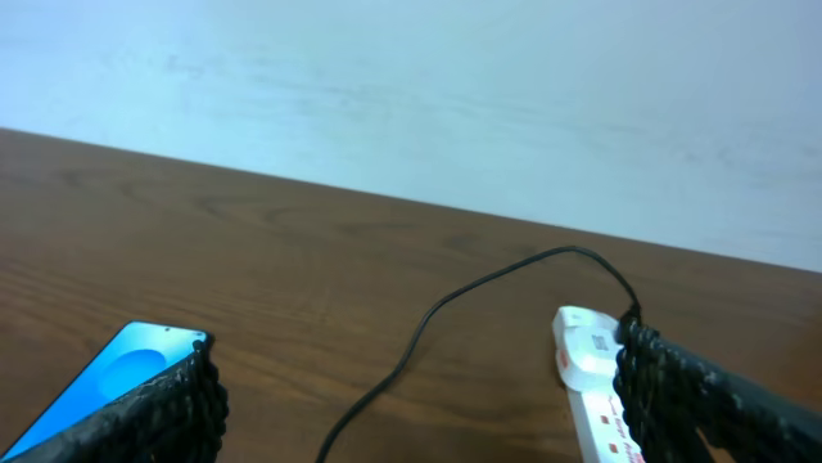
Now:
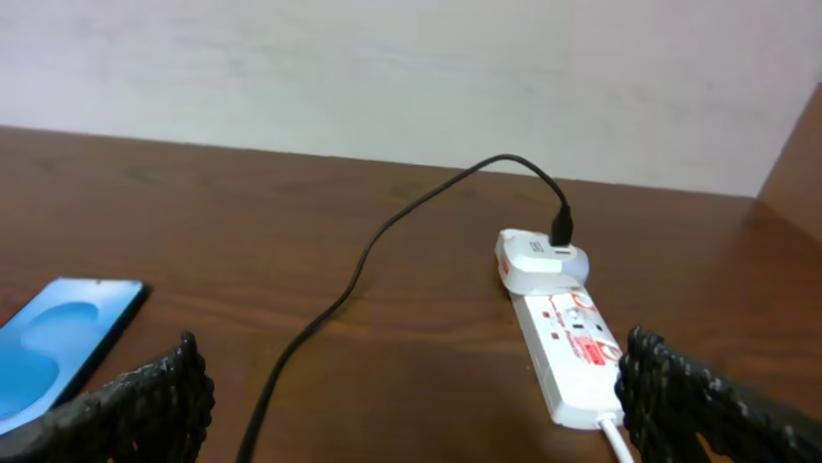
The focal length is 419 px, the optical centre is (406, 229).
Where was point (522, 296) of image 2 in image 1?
[579, 393]
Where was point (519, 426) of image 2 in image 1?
out of view
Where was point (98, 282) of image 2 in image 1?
[167, 329]
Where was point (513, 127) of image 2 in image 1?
[581, 184]
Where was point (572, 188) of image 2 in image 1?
[639, 252]
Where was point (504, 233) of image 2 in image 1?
[564, 312]
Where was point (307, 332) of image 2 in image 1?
[357, 406]
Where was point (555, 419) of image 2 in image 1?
out of view
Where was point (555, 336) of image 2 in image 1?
[613, 448]
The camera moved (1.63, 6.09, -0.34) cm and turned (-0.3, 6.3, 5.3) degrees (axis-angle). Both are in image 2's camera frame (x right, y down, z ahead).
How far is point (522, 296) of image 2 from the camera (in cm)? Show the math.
Match in image 1: (579, 393)
Lens distortion: small
Corrected for the turn = (579, 393) rotated by (0.3, -6.3, -5.3) degrees = (540, 370)
Parallax in y = 370 − 296 = 74 px
Pixels from centre = 370 − 229 = 141 px
Depth = (focal length × move down − pixels from centre × move ahead) / parallax = (419 × 6.09 − 141 × (-0.34)) / 74 = (2551.71 − (-47.94)) / 74 = 2599.65 / 74 = 35.1 cm
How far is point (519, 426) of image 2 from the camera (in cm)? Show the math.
Match in image 1: out of view, so can't triangulate
Depth by eye ≈ 27.1 cm
